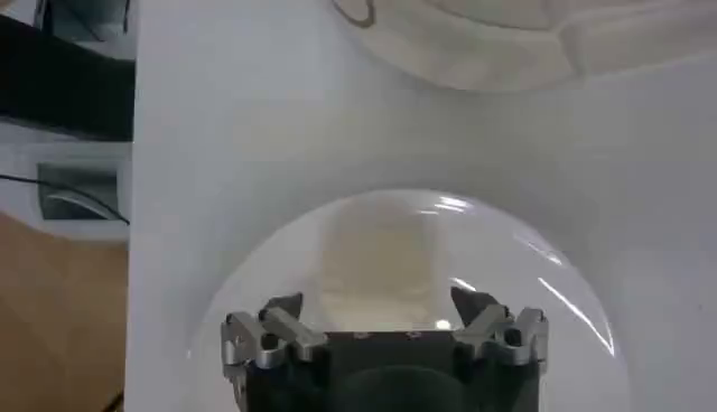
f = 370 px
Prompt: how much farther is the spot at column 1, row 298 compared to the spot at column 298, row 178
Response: 26.0 in

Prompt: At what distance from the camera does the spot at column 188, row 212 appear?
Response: 10.8 in

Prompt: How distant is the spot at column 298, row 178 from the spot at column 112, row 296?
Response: 36.4 in

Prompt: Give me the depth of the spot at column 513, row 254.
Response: 10.3 in

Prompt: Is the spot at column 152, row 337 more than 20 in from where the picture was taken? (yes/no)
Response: No

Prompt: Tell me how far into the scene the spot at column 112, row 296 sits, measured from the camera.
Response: 36.9 in

